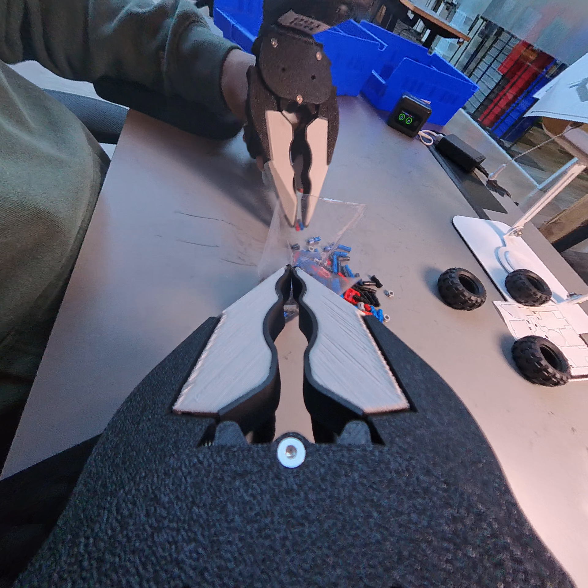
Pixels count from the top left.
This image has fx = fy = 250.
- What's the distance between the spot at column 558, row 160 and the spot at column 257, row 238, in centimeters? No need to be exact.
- Straight-line distance, the spot at column 558, row 160 to the spot at column 257, row 238: 642 cm.
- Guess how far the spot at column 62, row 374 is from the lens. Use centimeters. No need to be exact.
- Along the camera's viewing axis, the spot at column 62, row 374 is 15 cm out.
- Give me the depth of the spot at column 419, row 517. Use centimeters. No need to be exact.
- From the viewpoint of this photo, the spot at column 419, row 517 is 4 cm away.
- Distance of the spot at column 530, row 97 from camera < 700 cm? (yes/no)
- yes
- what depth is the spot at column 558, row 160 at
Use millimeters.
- The spot at column 558, row 160 is at a depth of 4211 mm.
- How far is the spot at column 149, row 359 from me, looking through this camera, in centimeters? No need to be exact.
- In camera coordinates, the spot at column 149, row 359 has a depth of 17 cm.
